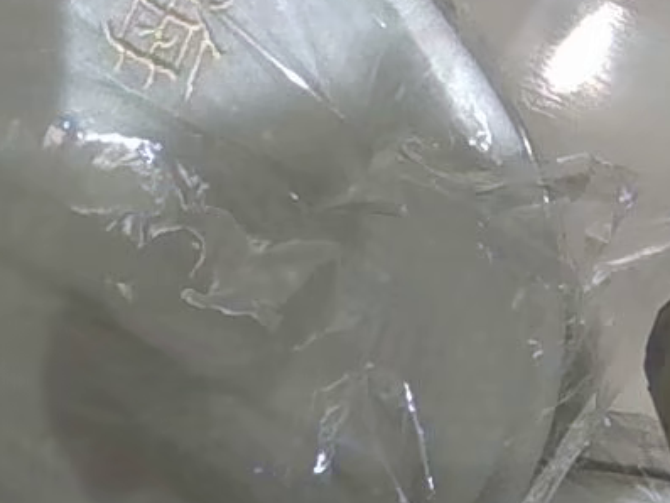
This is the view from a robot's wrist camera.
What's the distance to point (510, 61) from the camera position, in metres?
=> roughly 0.206 metres
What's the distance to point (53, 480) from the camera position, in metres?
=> roughly 0.154 metres
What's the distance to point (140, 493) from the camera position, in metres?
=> roughly 0.156 metres
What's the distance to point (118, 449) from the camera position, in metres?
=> roughly 0.155 metres
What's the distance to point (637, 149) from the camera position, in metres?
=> roughly 0.218 metres
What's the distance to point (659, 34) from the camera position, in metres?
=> roughly 0.212 metres
